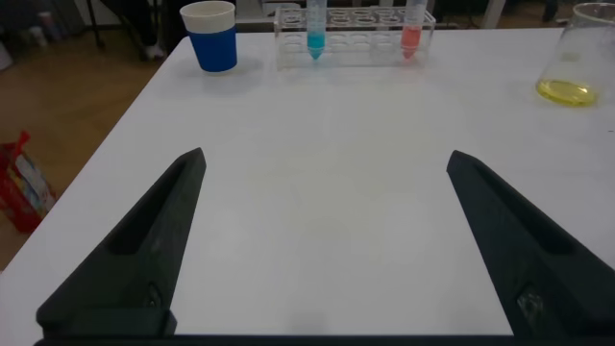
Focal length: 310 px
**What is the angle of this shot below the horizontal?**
44 degrees

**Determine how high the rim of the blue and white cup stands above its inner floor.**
8.0 centimeters

